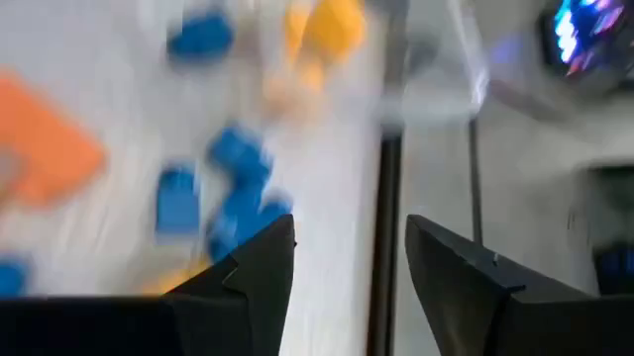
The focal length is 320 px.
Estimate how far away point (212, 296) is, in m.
0.056
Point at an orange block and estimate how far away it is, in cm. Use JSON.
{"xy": [55, 151], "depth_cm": 22.4}
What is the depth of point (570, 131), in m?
2.410
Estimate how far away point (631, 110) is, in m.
2.965
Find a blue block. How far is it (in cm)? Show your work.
Location: (176, 194)
Edges: (177, 234), (179, 167)
Size in the image = √((179 − 177)² + (234 − 167)²) = 67 px
Actual size ≈ 5.5 cm
Distance = focal length × actual size ÷ size in the image = 320 × 5.5 ÷ 67 = 26.3 cm
